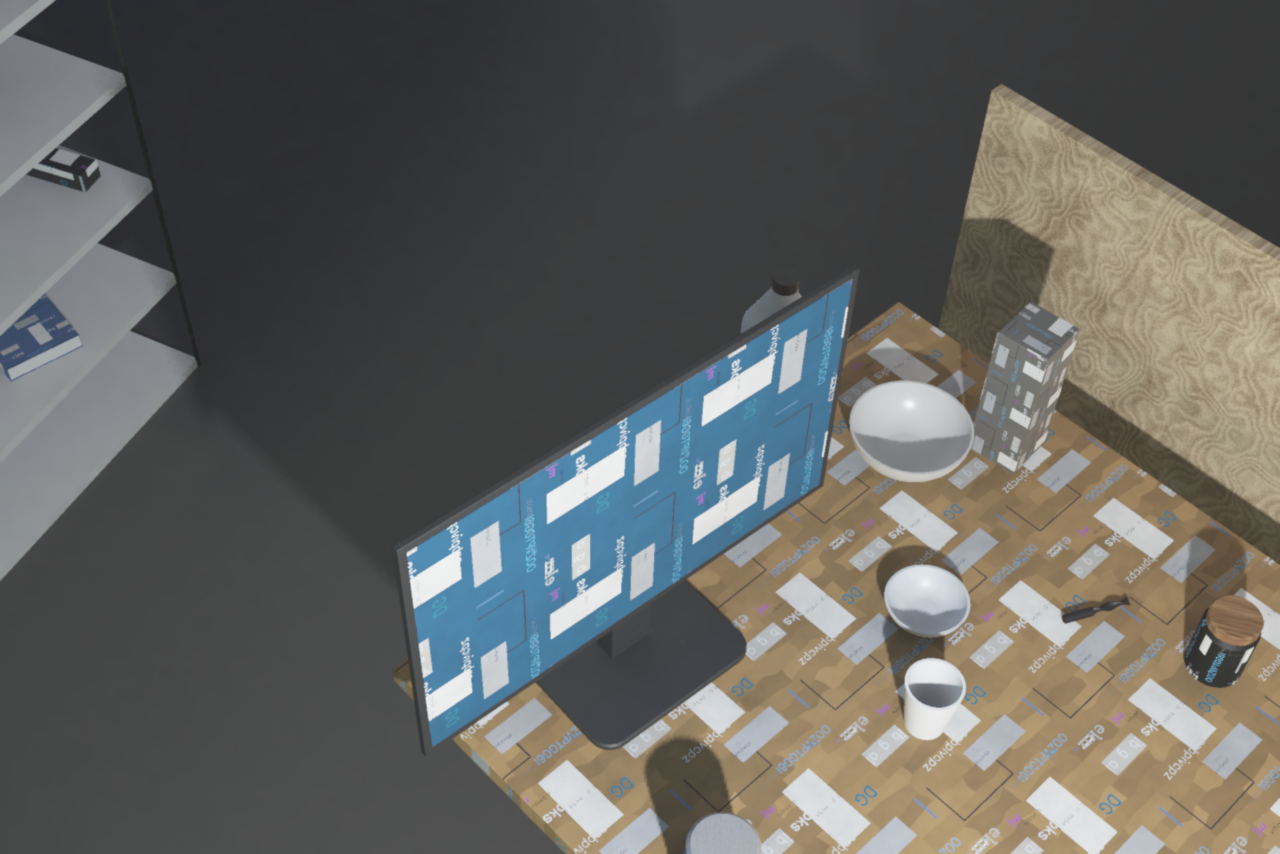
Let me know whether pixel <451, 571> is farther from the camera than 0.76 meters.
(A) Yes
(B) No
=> (A) Yes
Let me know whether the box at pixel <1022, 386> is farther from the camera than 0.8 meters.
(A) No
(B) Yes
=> (B) Yes
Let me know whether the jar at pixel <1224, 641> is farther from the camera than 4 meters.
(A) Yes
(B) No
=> (B) No
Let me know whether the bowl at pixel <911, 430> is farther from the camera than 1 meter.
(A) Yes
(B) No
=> (A) Yes
